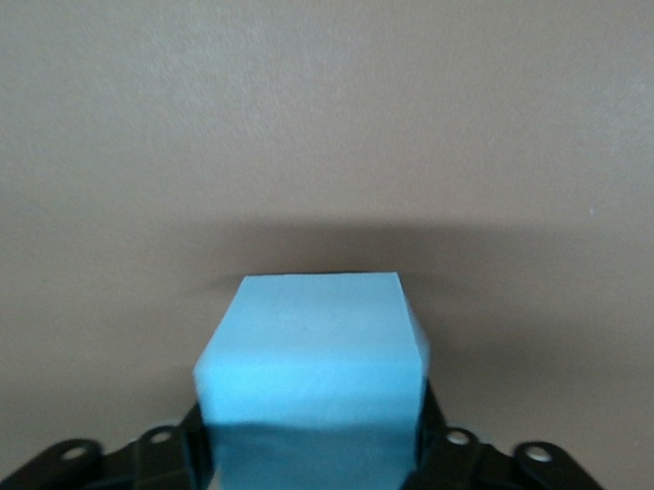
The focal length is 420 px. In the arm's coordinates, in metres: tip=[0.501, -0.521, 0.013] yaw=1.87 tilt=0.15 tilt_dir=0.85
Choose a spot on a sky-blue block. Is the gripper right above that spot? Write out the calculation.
Sky-blue block: at (309, 372)
Where the gripper would land: (321, 394)
Error right in the image ~ -0.003 m
Error up in the image ~ 0.034 m
Image right, in the arm's axes = (cos(yaw), sin(yaw)) = (cos(1.87), sin(1.87)) = (-0.295, 0.956)
Image up, in the arm's axes = (-sin(yaw), cos(yaw)) = (-0.956, -0.295)
Move = error right * image right + error up * image up = -0.003 * (-0.295, 0.956) + 0.034 * (-0.956, -0.295) = (-0.032, -0.013) m
Target = tip + move = (0.501, -0.521) + (-0.032, -0.013) = (0.469, -0.534) m
Length of the move = sqrt((-0.032)**2 + (-0.013)**2) = 0.035 m
Lined up (within 0.02 m)? 0.035 >= 0.02, so no
